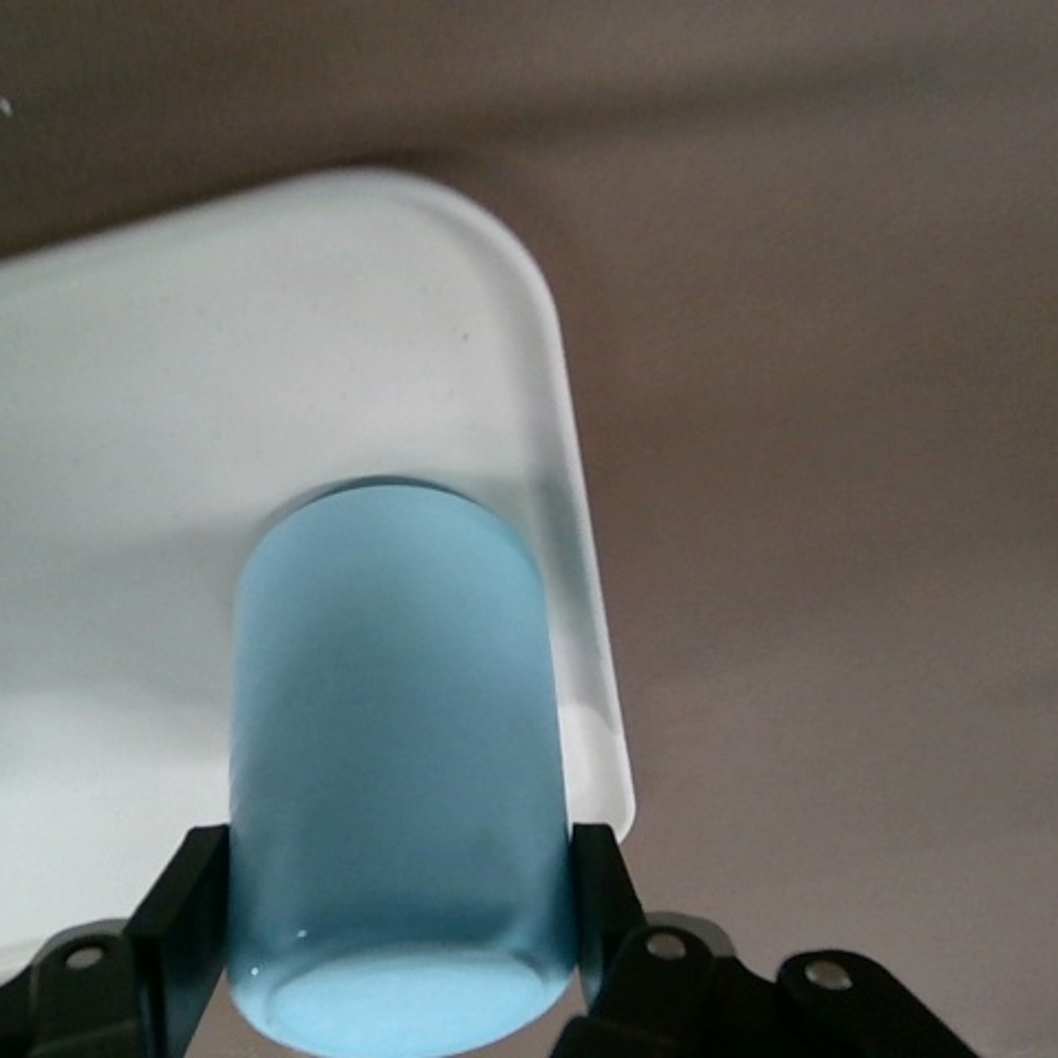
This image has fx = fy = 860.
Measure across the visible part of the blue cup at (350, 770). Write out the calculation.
True size ≈ 5.8 cm
Edge pixels: (232, 770), (560, 770)
Size in the image = 560 - 232 = 328 px
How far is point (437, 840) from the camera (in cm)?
12.8
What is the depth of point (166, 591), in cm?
18.9
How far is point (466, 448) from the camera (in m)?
0.17
